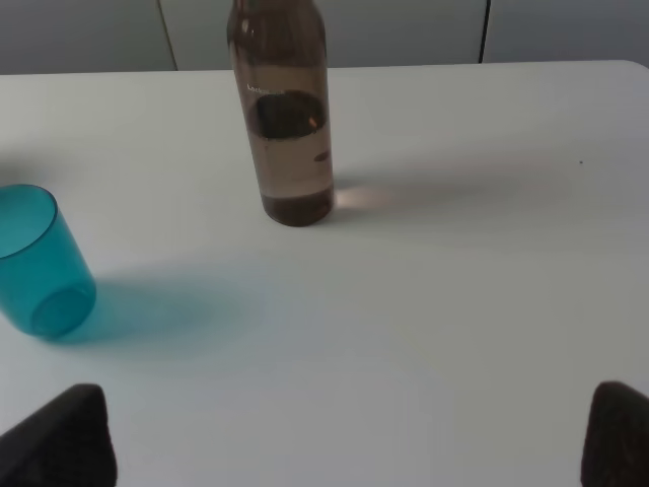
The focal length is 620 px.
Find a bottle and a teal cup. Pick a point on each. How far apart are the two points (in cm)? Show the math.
Bottle: at (276, 36), depth ≈ 34.3 cm
Teal cup: at (48, 291), depth ≈ 34.9 cm
Gap across the image ≈ 19.1 cm
Depth gap = 34.9 - 34.3 = 0.6 cm
Distance = sqrt(gap across the image^2 + depth gap^2) = sqrt(19.1^2 + 0.6^2) = 19.1 cm
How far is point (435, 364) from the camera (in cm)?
37.0
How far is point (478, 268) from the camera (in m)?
0.421
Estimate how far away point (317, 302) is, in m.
0.400
